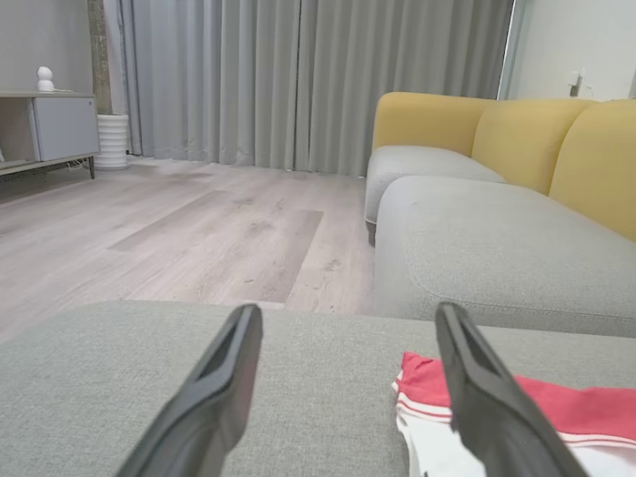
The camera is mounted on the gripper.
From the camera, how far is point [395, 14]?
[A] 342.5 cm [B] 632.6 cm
A
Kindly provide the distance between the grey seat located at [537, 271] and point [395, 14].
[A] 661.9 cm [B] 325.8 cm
B
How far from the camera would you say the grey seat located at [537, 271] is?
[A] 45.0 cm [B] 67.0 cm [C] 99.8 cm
B
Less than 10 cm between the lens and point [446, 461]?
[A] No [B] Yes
A
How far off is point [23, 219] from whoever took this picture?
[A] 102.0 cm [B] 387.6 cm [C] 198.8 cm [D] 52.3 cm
C
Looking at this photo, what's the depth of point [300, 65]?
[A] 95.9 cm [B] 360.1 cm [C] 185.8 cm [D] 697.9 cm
B
